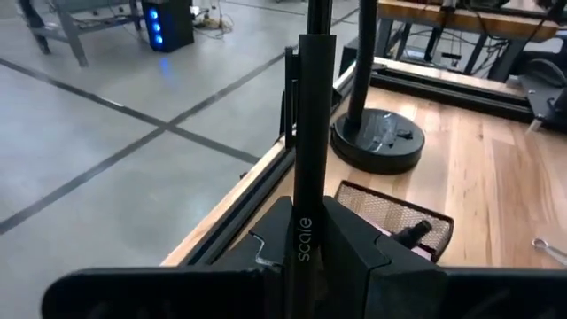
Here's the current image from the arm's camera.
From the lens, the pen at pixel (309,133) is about 0.09 m away.
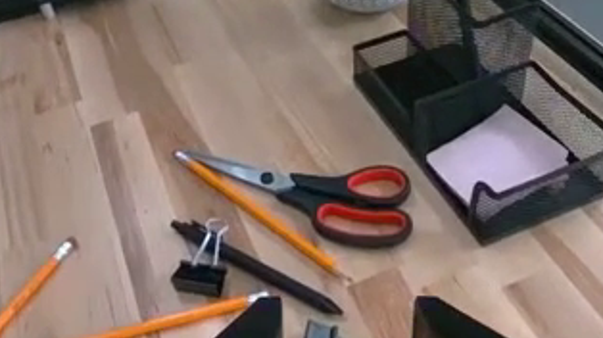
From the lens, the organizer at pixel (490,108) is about 0.48 m away.
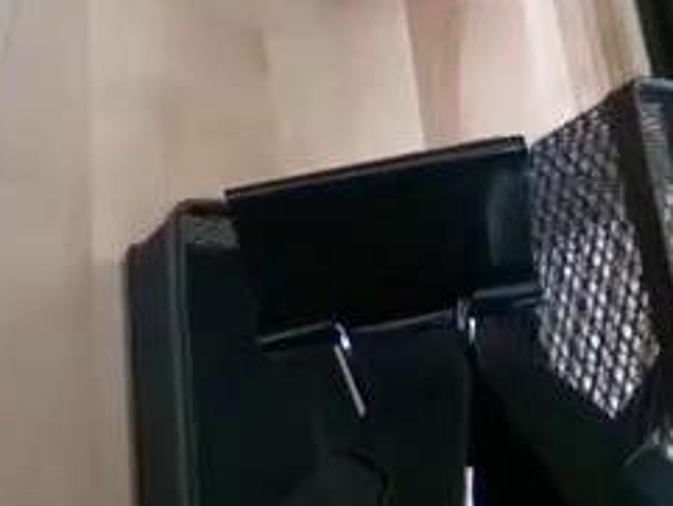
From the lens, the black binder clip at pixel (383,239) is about 0.11 m away.
